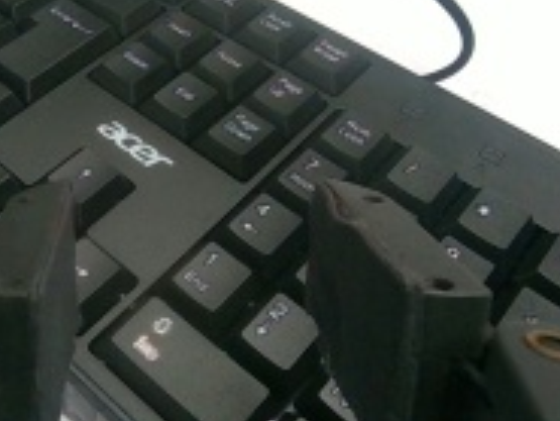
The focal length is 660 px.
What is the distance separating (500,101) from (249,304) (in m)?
0.127

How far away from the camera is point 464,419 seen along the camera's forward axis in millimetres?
79

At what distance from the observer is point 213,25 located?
0.198 metres

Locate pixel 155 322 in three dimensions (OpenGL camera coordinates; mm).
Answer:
(-26, -23, -136)

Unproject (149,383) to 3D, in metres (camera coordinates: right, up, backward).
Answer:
(-0.026, -0.034, -0.129)

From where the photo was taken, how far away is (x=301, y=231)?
0.157 metres

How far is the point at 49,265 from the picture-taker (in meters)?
0.076

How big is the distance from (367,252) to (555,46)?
7.75 inches

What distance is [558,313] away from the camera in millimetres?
156

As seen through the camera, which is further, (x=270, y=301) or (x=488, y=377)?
(x=270, y=301)

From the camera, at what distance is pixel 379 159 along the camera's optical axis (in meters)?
0.176

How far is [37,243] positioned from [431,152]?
123 millimetres

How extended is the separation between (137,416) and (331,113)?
0.096 m

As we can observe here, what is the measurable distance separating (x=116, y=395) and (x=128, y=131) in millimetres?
71

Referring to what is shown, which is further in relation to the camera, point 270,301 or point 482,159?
point 482,159

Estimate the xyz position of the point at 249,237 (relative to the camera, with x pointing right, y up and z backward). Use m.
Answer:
(-0.007, -0.006, -0.152)

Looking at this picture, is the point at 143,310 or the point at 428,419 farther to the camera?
the point at 143,310

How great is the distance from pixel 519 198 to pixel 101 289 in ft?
0.341

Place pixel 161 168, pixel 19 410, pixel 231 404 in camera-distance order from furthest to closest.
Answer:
pixel 161 168
pixel 231 404
pixel 19 410

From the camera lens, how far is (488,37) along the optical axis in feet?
0.824

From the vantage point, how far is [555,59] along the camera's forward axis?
25.0 cm

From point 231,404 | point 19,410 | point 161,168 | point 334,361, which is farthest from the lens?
point 161,168

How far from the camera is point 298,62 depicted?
0.191 metres
